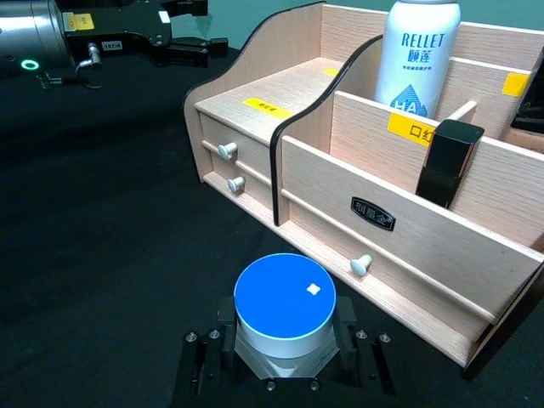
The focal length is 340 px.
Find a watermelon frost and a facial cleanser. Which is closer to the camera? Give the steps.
Watermelon frost: pixel (286, 308), depth ≈ 14.9 cm
Facial cleanser: pixel (420, 50), depth ≈ 20.2 cm
Comparison: 14.9 < 20.2
Answer: watermelon frost
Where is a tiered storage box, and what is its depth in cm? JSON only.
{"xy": [298, 94], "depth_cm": 30.4}
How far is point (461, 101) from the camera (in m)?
0.243
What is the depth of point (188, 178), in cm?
35.4
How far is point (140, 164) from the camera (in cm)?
38.1
